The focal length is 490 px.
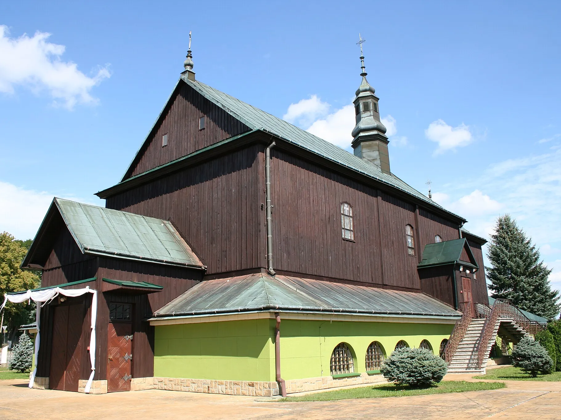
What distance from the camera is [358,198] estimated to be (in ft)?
66.4

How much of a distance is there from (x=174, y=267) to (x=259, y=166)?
170 inches

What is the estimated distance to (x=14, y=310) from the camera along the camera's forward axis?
43177 millimetres

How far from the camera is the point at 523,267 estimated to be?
34865 mm

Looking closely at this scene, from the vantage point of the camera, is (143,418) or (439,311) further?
(439,311)

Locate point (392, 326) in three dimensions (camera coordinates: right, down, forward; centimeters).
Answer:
(396, 412, 1725)

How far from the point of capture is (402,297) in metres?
20.6

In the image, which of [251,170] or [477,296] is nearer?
[251,170]

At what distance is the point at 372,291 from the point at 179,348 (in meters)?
8.14

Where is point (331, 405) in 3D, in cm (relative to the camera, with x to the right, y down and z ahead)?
(108, 419, 1041)

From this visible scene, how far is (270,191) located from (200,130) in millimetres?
4276

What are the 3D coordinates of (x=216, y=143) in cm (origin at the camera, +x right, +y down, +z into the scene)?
(-226, -235, 1728)

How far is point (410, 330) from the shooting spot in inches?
721

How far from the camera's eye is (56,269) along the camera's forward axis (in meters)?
15.9

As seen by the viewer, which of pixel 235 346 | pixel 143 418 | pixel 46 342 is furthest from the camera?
pixel 46 342

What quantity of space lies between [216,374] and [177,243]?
5.38 m

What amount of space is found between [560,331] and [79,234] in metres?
17.7

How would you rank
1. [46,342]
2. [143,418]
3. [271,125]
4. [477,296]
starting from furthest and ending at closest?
[477,296], [271,125], [46,342], [143,418]

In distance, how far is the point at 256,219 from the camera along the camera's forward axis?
1554cm

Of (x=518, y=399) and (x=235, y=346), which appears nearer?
(x=518, y=399)

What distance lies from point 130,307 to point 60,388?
3098 millimetres

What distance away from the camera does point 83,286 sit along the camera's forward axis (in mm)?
14144

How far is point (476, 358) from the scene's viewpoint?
18.3 meters
